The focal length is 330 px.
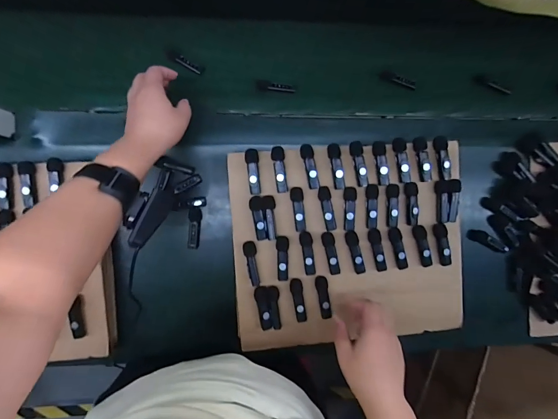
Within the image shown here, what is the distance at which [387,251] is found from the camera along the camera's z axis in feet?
1.638

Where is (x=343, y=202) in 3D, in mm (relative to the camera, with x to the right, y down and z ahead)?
(95, -10, 489)

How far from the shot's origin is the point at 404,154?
0.487 m

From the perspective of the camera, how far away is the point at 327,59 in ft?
1.871

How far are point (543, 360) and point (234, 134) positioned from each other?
0.845m

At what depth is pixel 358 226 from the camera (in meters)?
0.501

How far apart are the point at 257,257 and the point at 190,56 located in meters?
0.360

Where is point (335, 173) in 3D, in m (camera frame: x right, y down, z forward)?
(0.082, -0.052, 0.482)

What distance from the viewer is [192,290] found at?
56.3 cm

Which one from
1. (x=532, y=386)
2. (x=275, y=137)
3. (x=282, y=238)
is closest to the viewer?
(x=282, y=238)

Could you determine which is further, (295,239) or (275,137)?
(275,137)

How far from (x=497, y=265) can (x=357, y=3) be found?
20.54 inches

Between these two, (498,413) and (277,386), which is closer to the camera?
(277,386)

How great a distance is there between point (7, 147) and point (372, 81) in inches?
23.11

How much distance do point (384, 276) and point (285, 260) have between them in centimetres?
15.2

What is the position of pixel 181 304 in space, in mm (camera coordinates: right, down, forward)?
(-163, 159, 561)

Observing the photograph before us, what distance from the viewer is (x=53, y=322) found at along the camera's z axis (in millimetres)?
282

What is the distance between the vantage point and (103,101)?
649 millimetres

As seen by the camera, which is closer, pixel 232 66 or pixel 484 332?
pixel 232 66

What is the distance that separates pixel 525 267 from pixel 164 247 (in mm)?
622

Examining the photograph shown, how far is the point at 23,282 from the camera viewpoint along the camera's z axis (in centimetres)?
27.1

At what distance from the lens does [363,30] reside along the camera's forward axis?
54.1 centimetres

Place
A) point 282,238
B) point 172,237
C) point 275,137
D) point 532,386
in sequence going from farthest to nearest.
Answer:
point 532,386
point 275,137
point 172,237
point 282,238
